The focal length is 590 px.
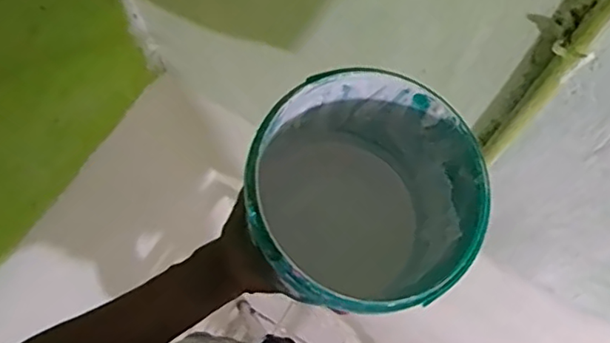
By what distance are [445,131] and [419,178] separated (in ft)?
0.238

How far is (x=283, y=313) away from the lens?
287.2 centimetres

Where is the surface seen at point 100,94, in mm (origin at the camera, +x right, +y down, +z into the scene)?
(-304, -114, 875)

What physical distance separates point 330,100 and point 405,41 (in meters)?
0.139

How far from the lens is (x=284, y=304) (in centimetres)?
287.4

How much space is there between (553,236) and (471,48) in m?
0.331

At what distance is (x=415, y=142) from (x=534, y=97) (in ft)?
0.331

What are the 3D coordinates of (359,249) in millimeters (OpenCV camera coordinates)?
(82, 117, 886)

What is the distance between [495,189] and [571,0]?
1.079 ft

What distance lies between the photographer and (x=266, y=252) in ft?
1.238

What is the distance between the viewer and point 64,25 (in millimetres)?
736

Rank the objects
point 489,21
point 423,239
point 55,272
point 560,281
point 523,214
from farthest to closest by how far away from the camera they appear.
1. point 55,272
2. point 560,281
3. point 523,214
4. point 423,239
5. point 489,21

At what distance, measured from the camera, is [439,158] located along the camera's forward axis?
462 mm

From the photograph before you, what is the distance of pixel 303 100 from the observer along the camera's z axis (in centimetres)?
42.8

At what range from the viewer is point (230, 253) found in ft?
1.750

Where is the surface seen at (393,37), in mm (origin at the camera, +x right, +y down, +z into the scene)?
(83, -126, 552)

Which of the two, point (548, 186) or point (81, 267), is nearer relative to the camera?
point (548, 186)

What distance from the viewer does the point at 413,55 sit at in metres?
0.557

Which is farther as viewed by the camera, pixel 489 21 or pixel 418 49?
pixel 418 49

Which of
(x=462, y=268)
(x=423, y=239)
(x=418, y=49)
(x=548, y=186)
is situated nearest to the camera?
(x=462, y=268)

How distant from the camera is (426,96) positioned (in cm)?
42.8

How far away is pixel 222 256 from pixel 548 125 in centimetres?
31.2

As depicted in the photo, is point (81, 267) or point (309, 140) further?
point (81, 267)
